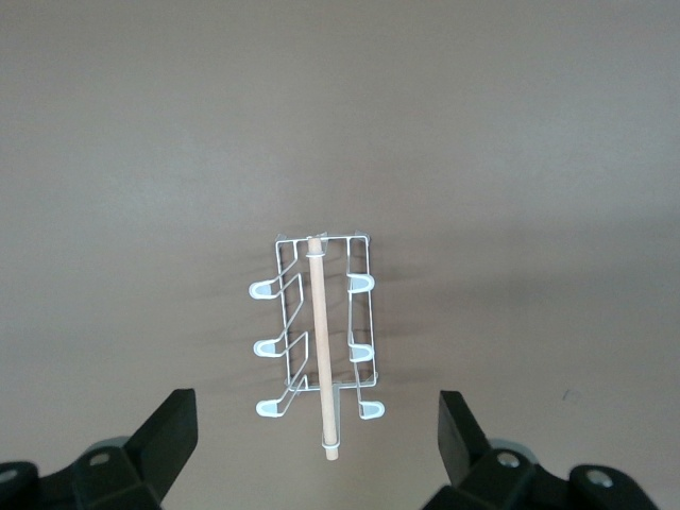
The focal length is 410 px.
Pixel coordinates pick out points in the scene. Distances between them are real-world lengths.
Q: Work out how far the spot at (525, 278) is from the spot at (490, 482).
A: My estimate is 56.1 cm.
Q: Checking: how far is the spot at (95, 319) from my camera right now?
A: That's 61.7 cm.
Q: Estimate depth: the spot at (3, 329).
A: It's about 61.8 cm away.
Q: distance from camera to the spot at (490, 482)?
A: About 10.2 cm.
